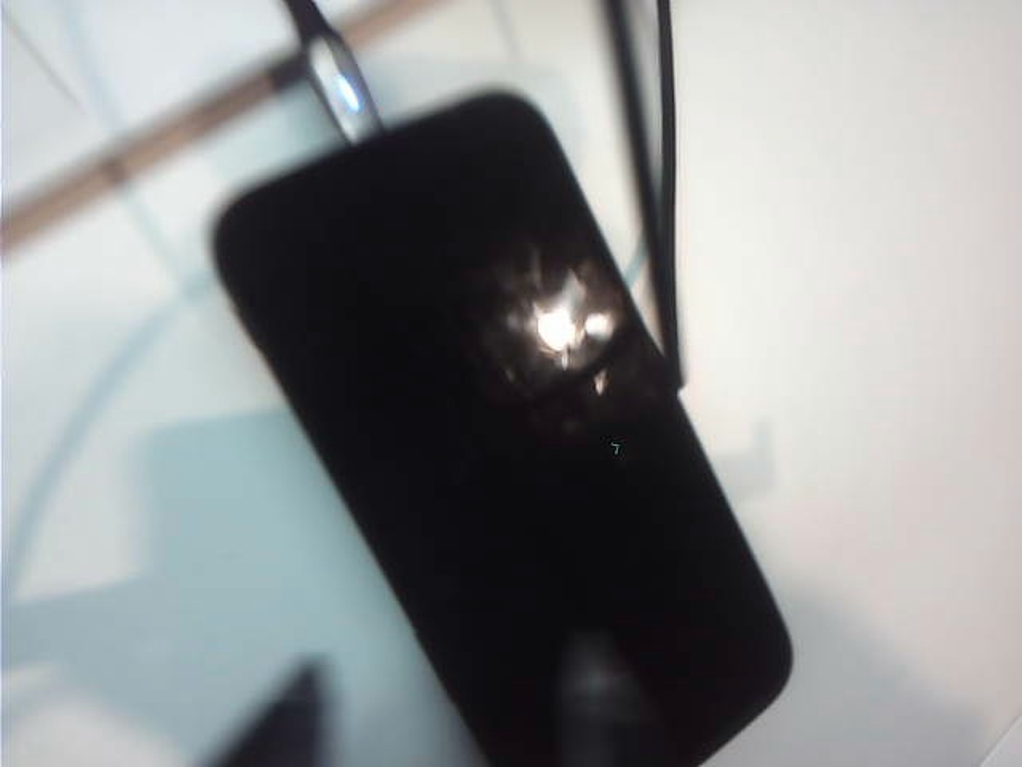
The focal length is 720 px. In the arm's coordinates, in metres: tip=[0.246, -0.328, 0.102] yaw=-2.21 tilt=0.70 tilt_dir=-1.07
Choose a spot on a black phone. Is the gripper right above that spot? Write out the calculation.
Black phone: at (423, 283)
Going straight down, the gripper lands at: (377, 592)
Offset right in the image ≈ 0.005 m
Offset up in the image ≈ 0.066 m
Image right, in the arm's axes = (cos(yaw), sin(yaw)) = (cos(-2.21), sin(-2.21)) = (-0.597, -0.803)
Image up, in the arm's axes = (-sin(yaw), cos(yaw)) = (0.803, -0.597)
Move = offset right × image right + offset up × image up = 0.005 × (-0.597, -0.803) + 0.066 × (0.803, -0.597) = (0.050, -0.043) m
Target = tip + move = (0.246, -0.328) + (0.050, -0.043) = (0.296, -0.371) m
Length of the move = √(0.050² + (-0.043)²) = 0.066 m
Lined up (within 0.02 m)? 0.066 ≥ 0.02, so no
